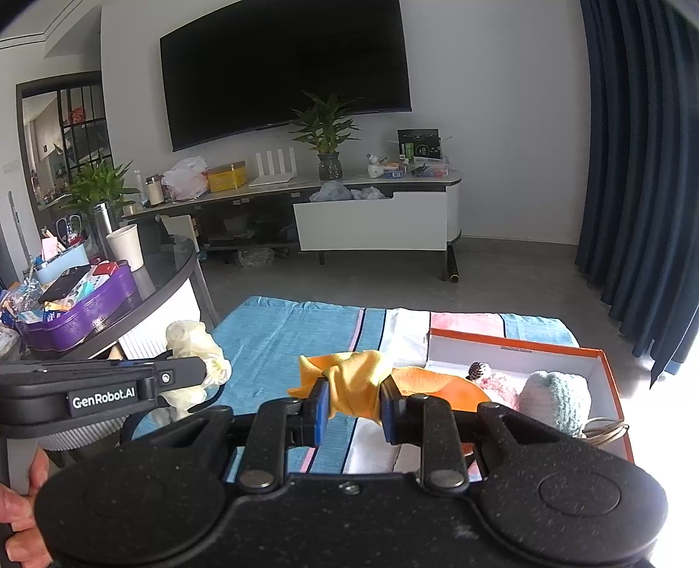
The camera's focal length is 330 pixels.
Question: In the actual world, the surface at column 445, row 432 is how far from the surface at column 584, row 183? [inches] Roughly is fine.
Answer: 70 in

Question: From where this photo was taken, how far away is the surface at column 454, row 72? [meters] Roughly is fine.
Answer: 1.17 m

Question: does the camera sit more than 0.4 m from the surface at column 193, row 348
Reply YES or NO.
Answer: NO

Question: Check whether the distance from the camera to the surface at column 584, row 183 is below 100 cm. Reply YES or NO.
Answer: NO

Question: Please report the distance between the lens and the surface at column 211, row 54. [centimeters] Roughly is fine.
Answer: 124 cm

